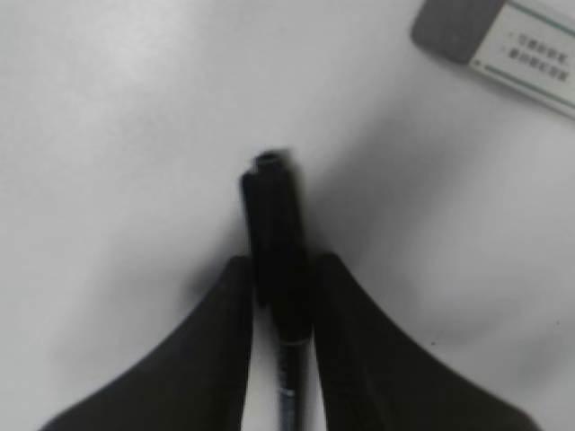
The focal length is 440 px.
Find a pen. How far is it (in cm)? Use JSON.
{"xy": [273, 215], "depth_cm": 10.8}
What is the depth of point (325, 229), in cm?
11.3
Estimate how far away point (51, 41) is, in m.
0.10
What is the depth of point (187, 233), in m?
0.11
